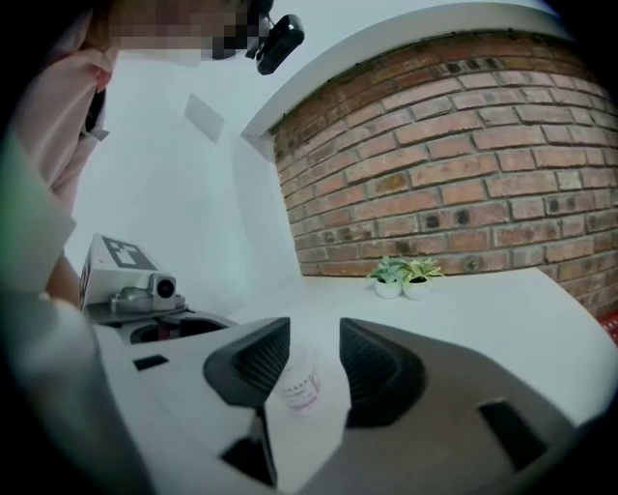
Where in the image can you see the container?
(300, 388)

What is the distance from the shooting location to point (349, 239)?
0.465 metres

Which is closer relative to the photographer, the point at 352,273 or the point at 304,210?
the point at 352,273

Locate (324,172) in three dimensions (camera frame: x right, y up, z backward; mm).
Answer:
(46, 249, -466)

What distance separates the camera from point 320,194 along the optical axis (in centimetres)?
49.8

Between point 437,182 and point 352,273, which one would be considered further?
point 352,273

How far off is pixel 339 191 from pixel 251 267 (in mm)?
409

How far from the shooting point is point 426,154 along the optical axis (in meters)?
0.273

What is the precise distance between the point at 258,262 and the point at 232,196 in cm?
27.3

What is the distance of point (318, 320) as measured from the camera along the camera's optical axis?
29.9 cm

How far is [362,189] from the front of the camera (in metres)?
0.401

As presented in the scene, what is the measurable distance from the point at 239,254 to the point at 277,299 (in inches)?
8.93

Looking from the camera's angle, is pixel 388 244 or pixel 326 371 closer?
pixel 326 371

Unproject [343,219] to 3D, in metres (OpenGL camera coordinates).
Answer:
(0.103, 0.083, -0.463)

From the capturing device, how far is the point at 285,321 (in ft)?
0.332

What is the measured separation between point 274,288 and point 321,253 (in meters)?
0.231

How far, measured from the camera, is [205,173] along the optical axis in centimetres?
52.0

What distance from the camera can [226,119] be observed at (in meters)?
0.449
